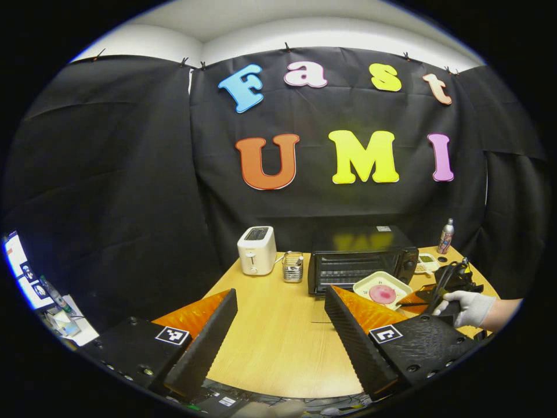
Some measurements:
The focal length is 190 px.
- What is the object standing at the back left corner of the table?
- It is a white toaster.
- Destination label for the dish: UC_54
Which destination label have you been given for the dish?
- The destination label for the dish is UC_54.
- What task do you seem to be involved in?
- Tabletop manipulation around kitchen items
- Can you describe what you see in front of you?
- I see my two gripper jaws over a wooden table with a toaster, a black oven and a square dish holding something pink, a gloved hand at the right, and colourful letters reading 'Fast UMI' on a black curtain.
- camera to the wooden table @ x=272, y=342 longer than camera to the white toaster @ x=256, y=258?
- nope
